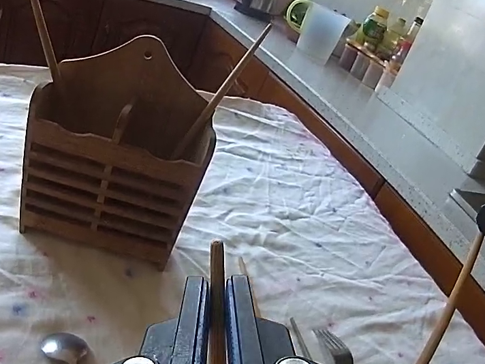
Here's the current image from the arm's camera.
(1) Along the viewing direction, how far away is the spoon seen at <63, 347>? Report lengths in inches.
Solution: About 10.9 in
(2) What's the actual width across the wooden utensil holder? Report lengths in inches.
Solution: About 5.7 in
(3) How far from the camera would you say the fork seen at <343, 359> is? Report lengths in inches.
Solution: About 13.8 in
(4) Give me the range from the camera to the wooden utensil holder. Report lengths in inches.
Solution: About 13.0 in
